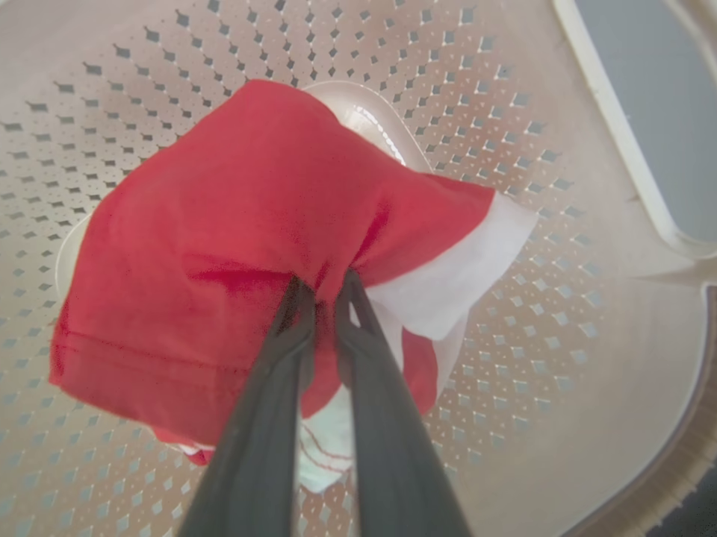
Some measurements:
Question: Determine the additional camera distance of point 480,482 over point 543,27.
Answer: Approximately 3.3cm.

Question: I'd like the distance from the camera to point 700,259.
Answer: Approximately 12.4cm.

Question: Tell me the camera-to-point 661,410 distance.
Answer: Approximately 13.6cm.

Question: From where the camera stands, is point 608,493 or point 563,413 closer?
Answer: Point 608,493.

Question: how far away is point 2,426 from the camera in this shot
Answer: Approximately 15.5cm.

